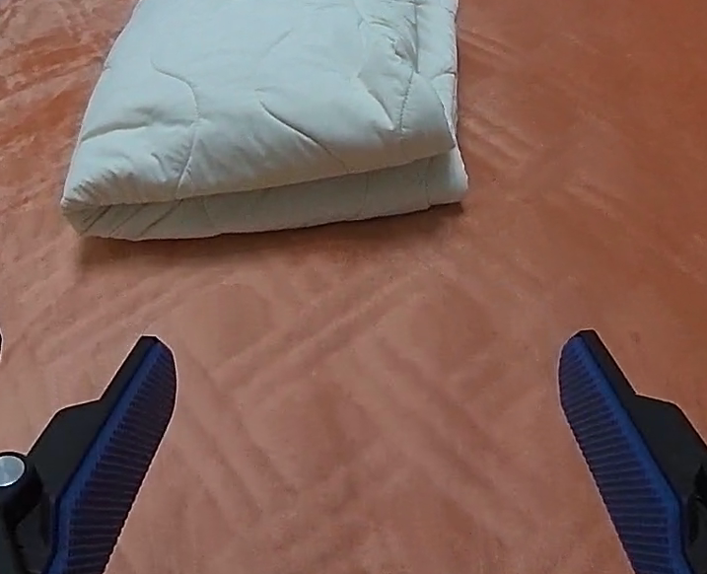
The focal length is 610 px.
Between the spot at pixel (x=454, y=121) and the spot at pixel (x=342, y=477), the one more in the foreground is the spot at pixel (x=342, y=477).
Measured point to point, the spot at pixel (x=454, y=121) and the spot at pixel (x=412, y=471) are 20cm apart.
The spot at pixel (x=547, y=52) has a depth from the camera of 50cm.
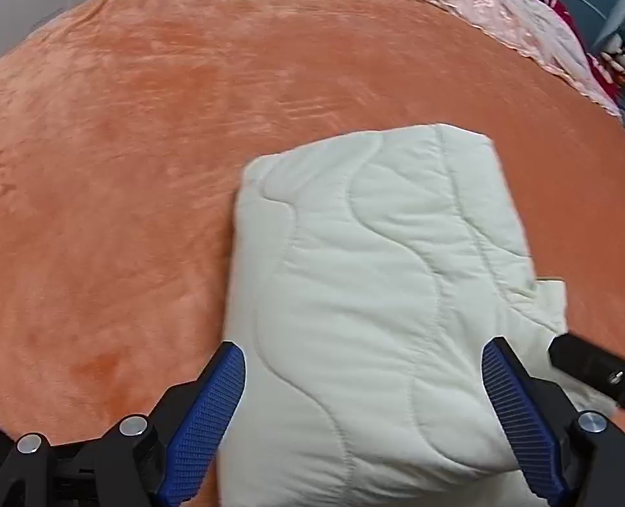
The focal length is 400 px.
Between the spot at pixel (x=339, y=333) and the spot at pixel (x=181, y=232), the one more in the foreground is the spot at pixel (x=339, y=333).
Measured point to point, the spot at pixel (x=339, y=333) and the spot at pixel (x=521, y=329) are 11cm apart.
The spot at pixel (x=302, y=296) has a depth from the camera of 25cm.
